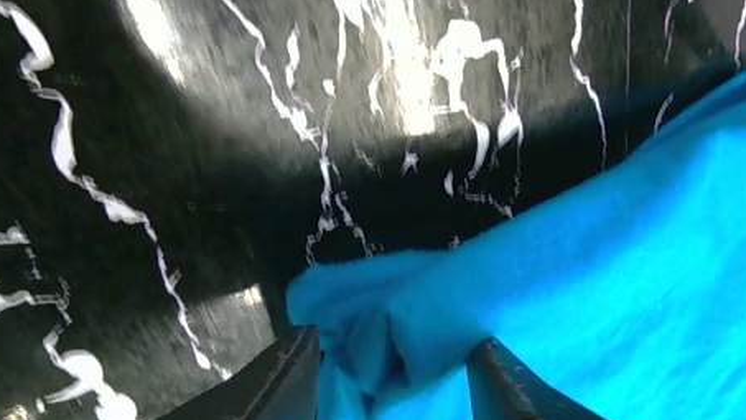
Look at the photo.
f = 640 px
(1) Can you tell me the distance from the gripper's fingers to the blue cloth at <659, 290>?
Solution: 102 mm
